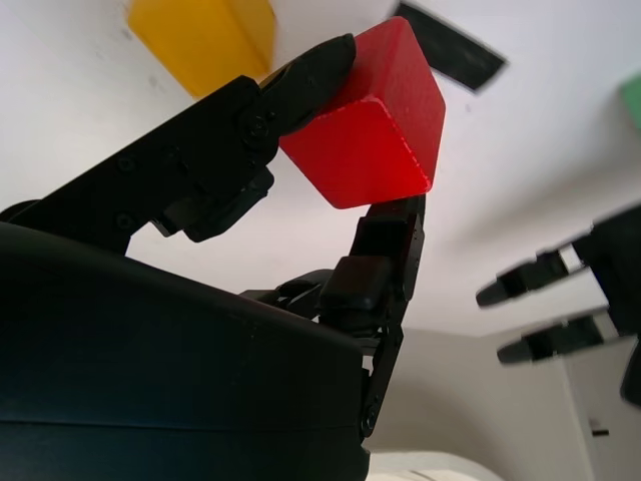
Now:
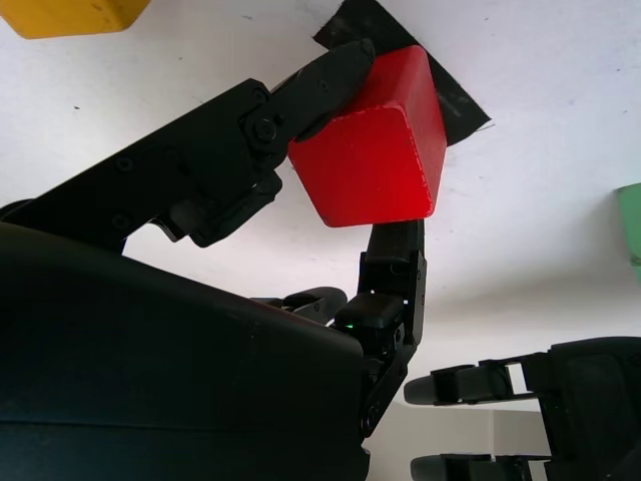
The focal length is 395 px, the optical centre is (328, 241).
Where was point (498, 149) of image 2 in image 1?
[517, 86]
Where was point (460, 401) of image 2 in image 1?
[527, 289]
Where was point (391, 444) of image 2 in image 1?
[464, 379]
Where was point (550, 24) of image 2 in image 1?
out of view
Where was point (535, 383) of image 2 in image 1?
[586, 255]
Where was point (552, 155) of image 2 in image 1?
[560, 79]
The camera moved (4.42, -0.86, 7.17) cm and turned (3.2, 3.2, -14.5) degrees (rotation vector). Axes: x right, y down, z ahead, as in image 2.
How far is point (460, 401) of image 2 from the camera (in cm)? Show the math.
Same point in image 1: (527, 289)
Lens distortion: small
With the camera's turn undone = (527, 289) rotated by (-3.2, -3.2, 14.5) degrees = (482, 355)
Disparity in y = 355 - 401 = -46 px
Pixels from centre = 355 - 241 = 114 px
Depth = (focal length * move down - pixels from centre * move ahead) / disparity = (395 * (-0.86) - 114 * 7.17) / (-46) = (-339.7 - 817.38) / (-46) = -1157.08 / (-46) = 25.2 cm
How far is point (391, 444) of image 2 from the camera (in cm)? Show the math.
Same point in image 1: (464, 379)
Lens distortion: small
With the camera's turn undone = (464, 379) rotated by (-3.2, -3.2, 14.5) degrees = (401, 429)
Disparity in y = 429 - 444 = -15 px
Pixels from centre = 429 - 241 = 188 px
Depth = (focal length * move down - pixels from centre * move ahead) / disparity = (395 * (-0.86) - 188 * 7.17) / (-15) = (-339.7 - 1347.96) / (-15) = -1687.66 / (-15) = 112.5 cm
